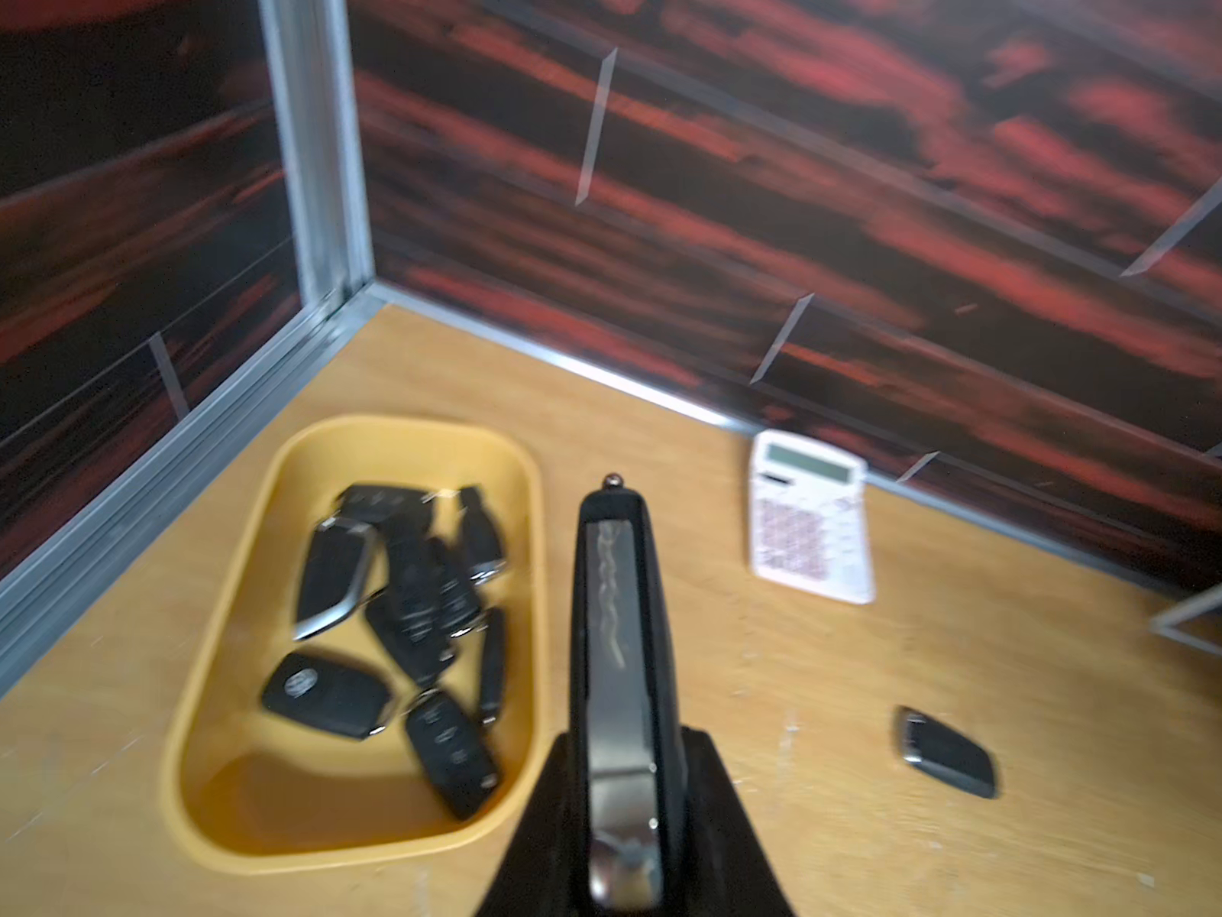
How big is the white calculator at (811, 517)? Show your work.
True span ≈ 15.0 cm
Endpoints: (811, 439), (811, 591)
Apparent span = 591 - 439 = 152 px
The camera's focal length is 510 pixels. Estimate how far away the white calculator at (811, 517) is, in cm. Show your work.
Distance = focal length × true span / apparent span = 510 × 15.0 / 152 = 50.3 cm
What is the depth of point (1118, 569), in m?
0.623
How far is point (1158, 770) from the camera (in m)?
0.456
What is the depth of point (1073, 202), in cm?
40.1
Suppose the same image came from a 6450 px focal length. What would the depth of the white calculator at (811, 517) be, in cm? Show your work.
Distance = focal length × true span / apparent span = 6450 × 15.0 / 152 = 636.5 cm
